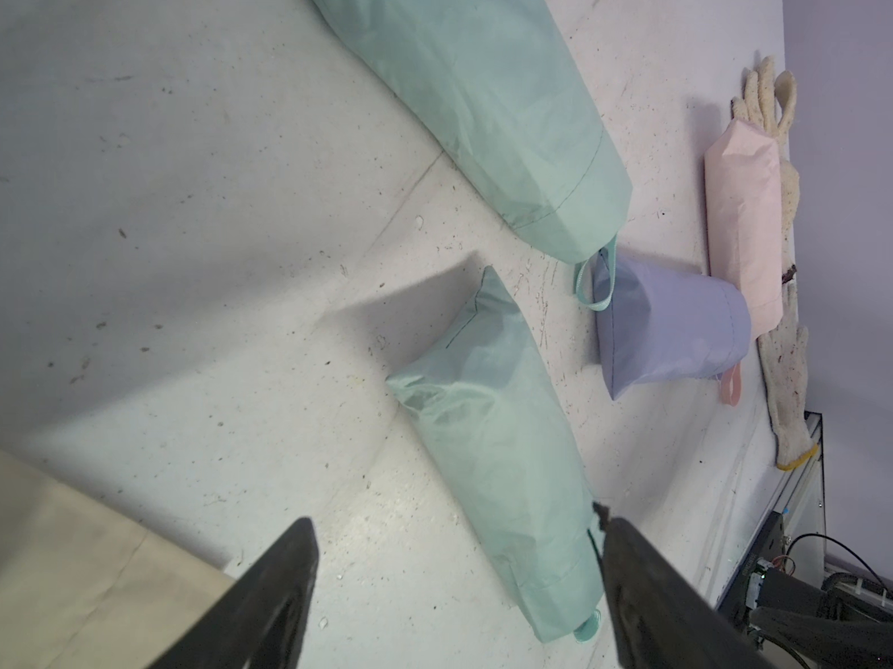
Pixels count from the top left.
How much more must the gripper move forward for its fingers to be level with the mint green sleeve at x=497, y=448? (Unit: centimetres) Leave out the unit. 6.1
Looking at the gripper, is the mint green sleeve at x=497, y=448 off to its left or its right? right
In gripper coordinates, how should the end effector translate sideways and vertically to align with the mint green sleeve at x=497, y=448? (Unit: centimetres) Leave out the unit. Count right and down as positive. [1.2, 3.0]
